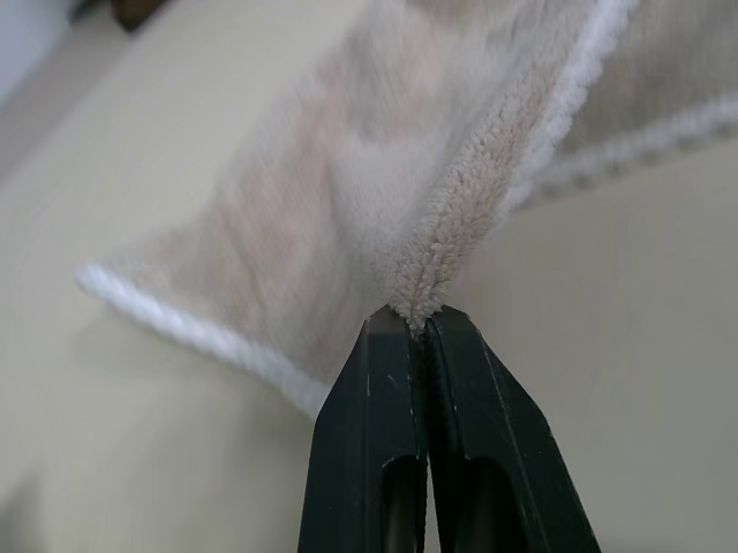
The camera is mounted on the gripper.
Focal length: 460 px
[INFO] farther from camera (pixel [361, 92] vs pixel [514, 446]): Pixel [361, 92].
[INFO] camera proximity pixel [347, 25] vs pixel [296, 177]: Pixel [296, 177].
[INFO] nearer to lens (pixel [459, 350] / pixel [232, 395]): Pixel [459, 350].
